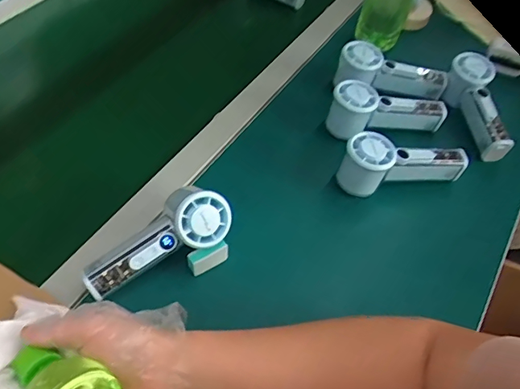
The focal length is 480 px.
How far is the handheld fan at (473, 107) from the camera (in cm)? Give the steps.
Endpoints: (462, 52), (490, 162)
True span ≈ 15.7 cm
Span in pixels = sqrt((490 - 462)^2 + (162 - 52)^2) = 114 px
Distance from the camera = focal length * true span / span in pixels = 480 * 15.7 / 114 = 66.1 cm
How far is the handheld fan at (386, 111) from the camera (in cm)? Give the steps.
Endpoints: (332, 91), (445, 120)
True span ≈ 15.2 cm
Span in pixels = sqrt((445 - 332)^2 + (120 - 91)^2) = 117 px
Distance from the camera = focal length * true span / span in pixels = 480 * 15.2 / 117 = 62.4 cm
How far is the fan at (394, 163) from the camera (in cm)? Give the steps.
Endpoints: (343, 156), (459, 178)
True span ≈ 14.3 cm
Span in pixels = sqrt((459 - 343)^2 + (178 - 156)^2) = 118 px
Distance from the camera = focal length * true span / span in pixels = 480 * 14.3 / 118 = 58.2 cm
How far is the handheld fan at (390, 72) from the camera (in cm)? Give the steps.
Endpoints: (338, 61), (448, 79)
True span ≈ 15.7 cm
Span in pixels = sqrt((448 - 338)^2 + (79 - 61)^2) = 111 px
Distance from the camera = focal length * true span / span in pixels = 480 * 15.7 / 111 = 67.9 cm
